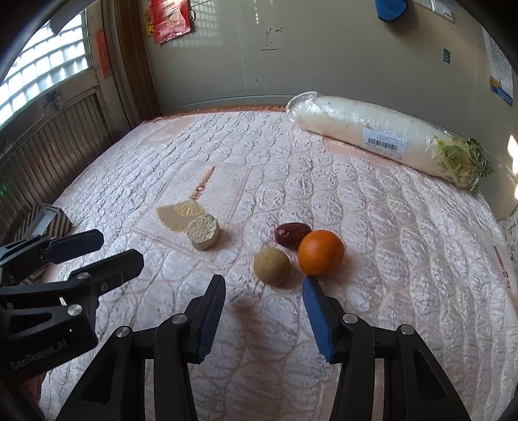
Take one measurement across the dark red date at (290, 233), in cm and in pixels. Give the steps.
Real span: about 2.1 cm
Edge pixels: (281, 245), (299, 222)
Apparent span = sqrt((299 - 281)^2 + (245 - 222)^2) = 29 px
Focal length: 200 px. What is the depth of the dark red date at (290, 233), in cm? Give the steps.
Depth = focal length * real span / apparent span = 200 * 2.1 / 29 = 14.5 cm
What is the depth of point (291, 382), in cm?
8.9
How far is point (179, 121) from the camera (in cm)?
40.5
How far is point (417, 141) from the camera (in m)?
0.17
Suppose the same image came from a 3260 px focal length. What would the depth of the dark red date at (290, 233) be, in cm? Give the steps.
Depth = focal length * real span / apparent span = 3260 * 2.1 / 29 = 236.1 cm
